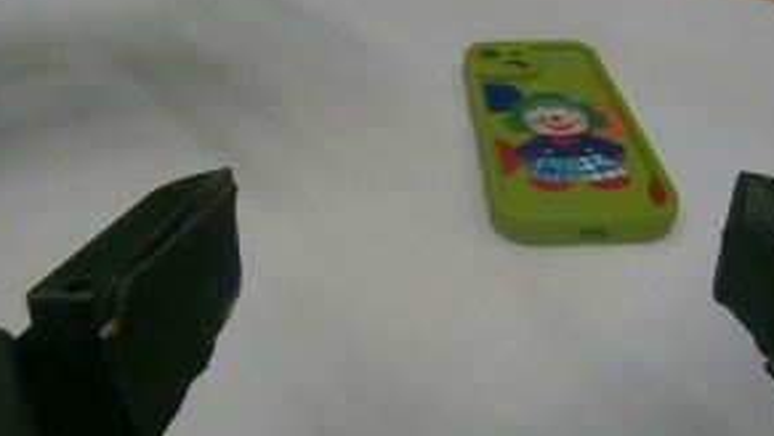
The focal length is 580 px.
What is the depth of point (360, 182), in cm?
26.3
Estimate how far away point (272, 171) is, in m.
0.270
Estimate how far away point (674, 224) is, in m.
0.237
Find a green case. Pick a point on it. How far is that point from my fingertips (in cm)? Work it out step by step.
Where the fingertips would meet: at (465, 202), depth: about 11.2 cm
Green case: at (575, 176), depth: about 24.5 cm
Forward = object depth - fingertip depth = 24.5 - 11.2 = 13.3 cm
Right of the fingertips: about 5.7 cm
Down from the fingertips: about -0.3 cm
Total distance = sqrt(forward^2 + right^2 + down^2) = sqrt(13.3^2 + 5.7^2 + (-0.3)^2) = 14.5 cm
